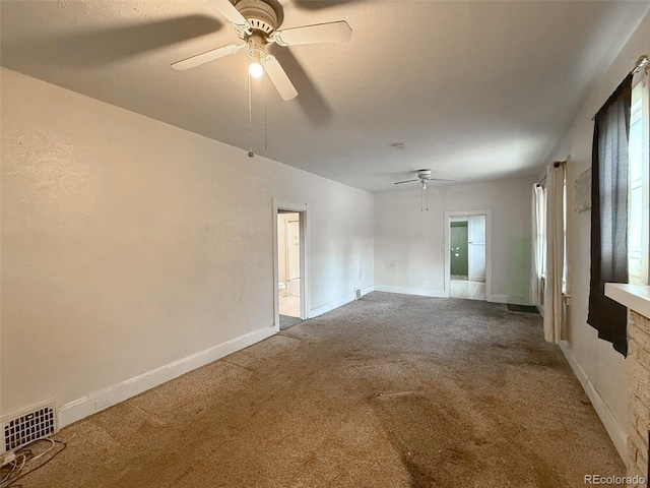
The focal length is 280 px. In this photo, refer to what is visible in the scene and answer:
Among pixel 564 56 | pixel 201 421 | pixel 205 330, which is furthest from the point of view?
pixel 205 330

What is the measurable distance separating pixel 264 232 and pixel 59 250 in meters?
2.05

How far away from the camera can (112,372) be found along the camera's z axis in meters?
2.28

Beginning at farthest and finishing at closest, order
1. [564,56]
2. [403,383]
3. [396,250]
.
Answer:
[396,250] → [403,383] → [564,56]

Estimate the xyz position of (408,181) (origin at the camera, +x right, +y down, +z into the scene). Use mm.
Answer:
(1591, -1186, 5324)

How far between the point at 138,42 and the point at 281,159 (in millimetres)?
2320

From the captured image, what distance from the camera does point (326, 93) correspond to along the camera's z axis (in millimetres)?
2133

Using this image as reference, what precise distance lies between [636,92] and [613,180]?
1.72ft

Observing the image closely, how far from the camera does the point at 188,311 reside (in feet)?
9.33

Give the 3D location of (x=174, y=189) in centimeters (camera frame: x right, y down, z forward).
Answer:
(-147, -53, 273)

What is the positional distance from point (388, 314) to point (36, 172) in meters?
4.58

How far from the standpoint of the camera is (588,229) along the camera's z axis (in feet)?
7.62

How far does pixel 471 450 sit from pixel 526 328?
2.99 metres

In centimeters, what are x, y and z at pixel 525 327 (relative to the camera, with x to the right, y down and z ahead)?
(289, 121, 404)

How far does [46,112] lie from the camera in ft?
6.46

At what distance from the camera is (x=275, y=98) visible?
220 centimetres

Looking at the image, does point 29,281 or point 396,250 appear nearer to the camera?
point 29,281

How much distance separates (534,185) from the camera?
4555 millimetres

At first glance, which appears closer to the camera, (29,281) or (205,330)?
(29,281)

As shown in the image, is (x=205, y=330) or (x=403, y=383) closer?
(x=403, y=383)

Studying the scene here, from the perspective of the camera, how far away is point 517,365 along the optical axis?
113 inches

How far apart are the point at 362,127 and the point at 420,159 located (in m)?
1.48

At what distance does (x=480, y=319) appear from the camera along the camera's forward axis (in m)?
4.47
